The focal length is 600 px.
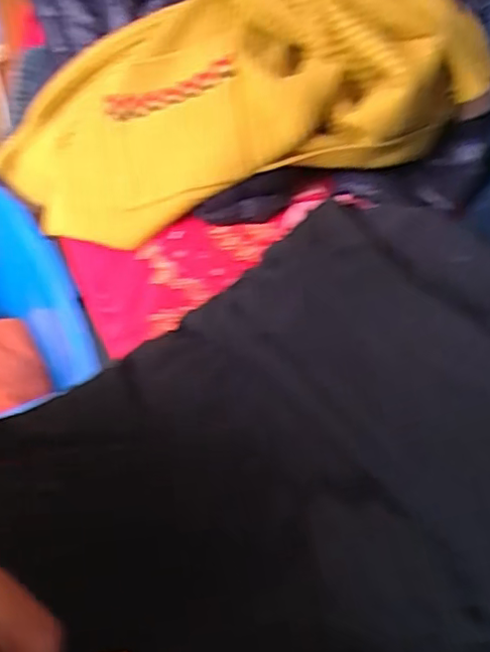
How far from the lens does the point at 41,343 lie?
965mm

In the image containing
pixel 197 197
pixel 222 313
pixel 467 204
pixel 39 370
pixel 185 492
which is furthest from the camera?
pixel 39 370

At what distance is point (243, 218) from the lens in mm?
636

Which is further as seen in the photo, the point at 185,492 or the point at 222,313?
the point at 222,313

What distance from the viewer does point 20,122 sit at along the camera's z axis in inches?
27.52

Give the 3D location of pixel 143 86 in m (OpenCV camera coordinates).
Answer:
(-0.108, -0.247, 0.644)

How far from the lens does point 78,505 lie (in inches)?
18.02

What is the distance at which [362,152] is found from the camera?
0.630 m

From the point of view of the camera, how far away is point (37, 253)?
0.847 m

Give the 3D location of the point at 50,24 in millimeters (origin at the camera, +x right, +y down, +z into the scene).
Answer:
(-223, -339, 699)

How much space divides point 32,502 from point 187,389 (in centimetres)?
15.5

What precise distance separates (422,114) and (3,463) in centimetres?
50.8

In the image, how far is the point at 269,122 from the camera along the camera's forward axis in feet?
2.023

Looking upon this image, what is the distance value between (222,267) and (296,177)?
0.406ft

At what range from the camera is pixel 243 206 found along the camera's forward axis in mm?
631

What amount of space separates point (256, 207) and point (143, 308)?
0.158m

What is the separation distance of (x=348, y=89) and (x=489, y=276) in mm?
233

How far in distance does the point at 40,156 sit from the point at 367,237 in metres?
0.377

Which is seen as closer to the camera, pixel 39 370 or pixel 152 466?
pixel 152 466

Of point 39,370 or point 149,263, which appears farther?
point 39,370

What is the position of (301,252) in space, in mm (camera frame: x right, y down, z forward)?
(48, -62, 541)

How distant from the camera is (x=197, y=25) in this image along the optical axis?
63.1 centimetres

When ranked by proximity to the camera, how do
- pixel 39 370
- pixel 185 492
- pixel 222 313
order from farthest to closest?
pixel 39 370 > pixel 222 313 > pixel 185 492
